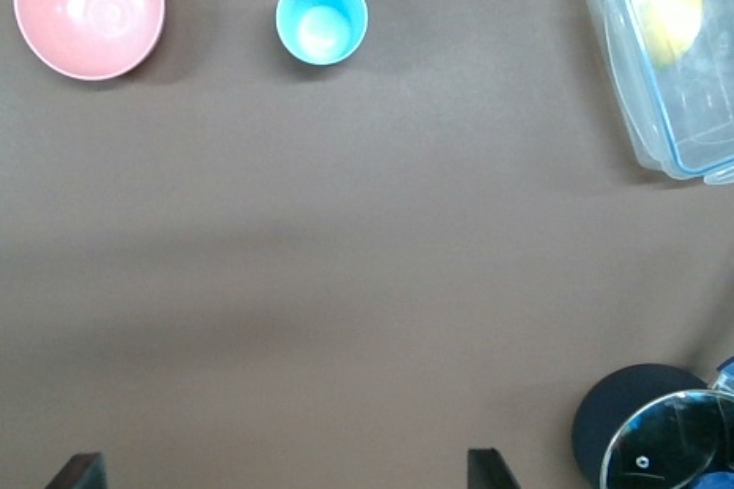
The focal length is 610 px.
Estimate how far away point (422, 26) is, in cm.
58.7
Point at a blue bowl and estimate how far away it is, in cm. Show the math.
Position in the image: (321, 8)
Opposite edges: (277, 18), (367, 18)
Apparent size = 367 − 277 = 90 px
Real size ≈ 8.1 cm
Distance = focal length × real size ÷ apparent size = 610 × 8.1 ÷ 90 = 54.9 cm
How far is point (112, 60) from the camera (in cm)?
58.1
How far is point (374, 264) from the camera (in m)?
0.623
